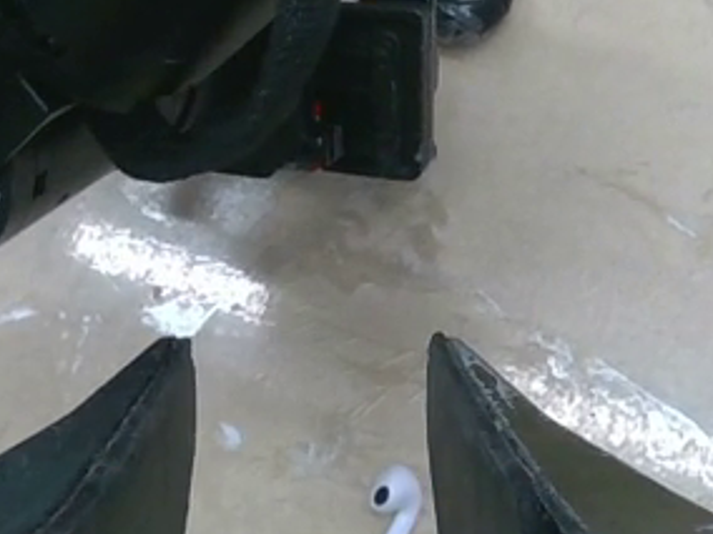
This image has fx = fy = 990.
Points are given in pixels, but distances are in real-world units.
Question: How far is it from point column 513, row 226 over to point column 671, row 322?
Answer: 6.1 centimetres

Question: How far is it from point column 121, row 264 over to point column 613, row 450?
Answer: 18.6 centimetres

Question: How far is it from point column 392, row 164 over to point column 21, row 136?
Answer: 13.3 centimetres

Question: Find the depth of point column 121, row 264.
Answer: 36.7 centimetres

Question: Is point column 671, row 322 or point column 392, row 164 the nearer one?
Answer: point column 392, row 164

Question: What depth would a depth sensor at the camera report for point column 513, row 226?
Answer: 34.4 centimetres

